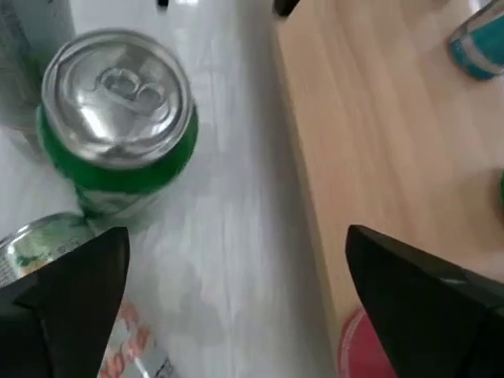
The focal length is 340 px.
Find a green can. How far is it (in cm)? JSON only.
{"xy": [118, 120], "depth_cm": 11.7}
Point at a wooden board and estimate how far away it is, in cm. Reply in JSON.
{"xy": [410, 137], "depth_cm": 24.5}
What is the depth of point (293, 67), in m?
0.242
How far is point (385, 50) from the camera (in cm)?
26.5
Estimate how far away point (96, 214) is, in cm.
18.0
